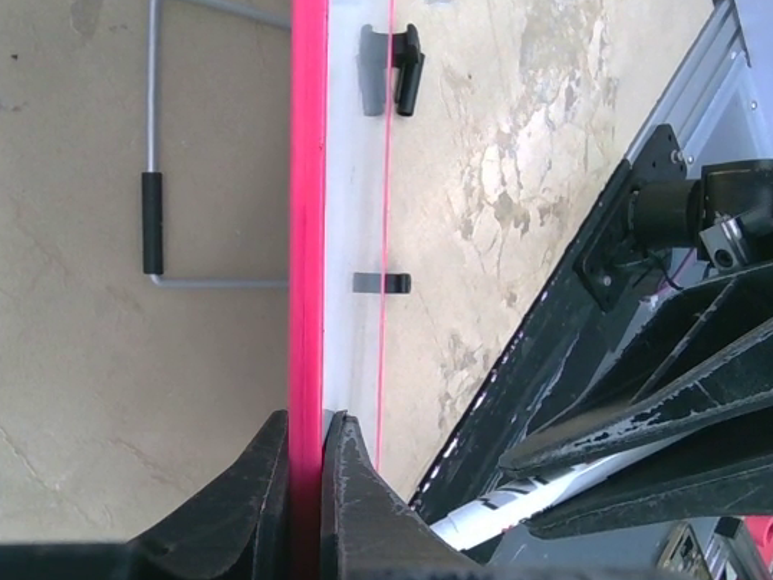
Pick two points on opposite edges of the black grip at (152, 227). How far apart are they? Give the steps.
True size ≈ 5.2 cm
Edges: (152, 172), (152, 273)
Size in pixels = 273 − 172 = 101 px
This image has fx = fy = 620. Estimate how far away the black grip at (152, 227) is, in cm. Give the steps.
Distance = focal length × true size ÷ size in pixels = 620 × 5.2 ÷ 101 = 31.9 cm
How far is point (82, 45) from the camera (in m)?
0.30
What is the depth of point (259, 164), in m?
0.36
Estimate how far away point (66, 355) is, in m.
0.31
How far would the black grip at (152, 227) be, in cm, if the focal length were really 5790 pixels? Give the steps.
Distance = focal length × true size ÷ size in pixels = 5790 × 5.2 ÷ 101 = 298.1 cm
